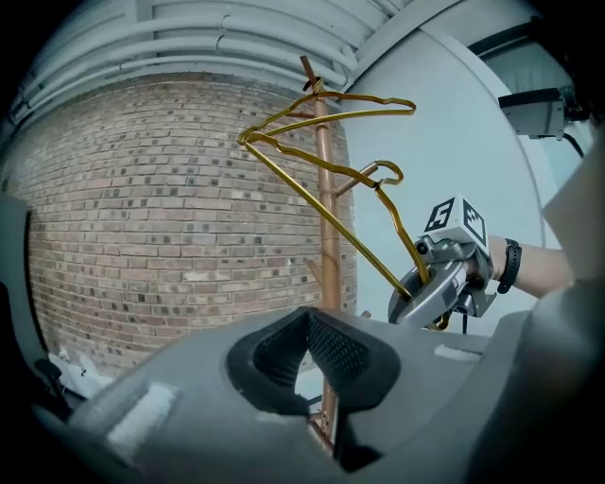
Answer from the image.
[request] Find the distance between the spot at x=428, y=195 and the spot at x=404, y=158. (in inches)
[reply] Estimated: 9.9 in.
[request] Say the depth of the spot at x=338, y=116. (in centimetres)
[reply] 21.1 cm.
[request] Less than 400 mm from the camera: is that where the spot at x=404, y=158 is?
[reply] No
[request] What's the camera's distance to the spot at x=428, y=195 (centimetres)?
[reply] About 53.5 cm from the camera.
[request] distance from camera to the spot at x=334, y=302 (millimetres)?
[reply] About 221 mm from the camera.
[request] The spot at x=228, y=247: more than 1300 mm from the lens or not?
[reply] No
